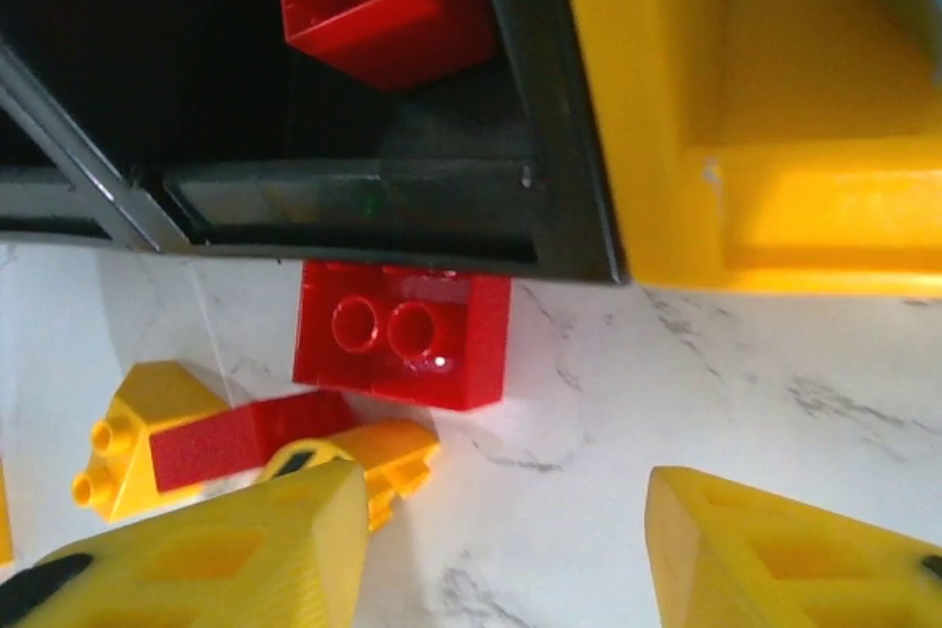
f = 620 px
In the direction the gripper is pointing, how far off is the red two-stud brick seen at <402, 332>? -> roughly 5cm
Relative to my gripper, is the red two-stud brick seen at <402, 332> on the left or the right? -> left
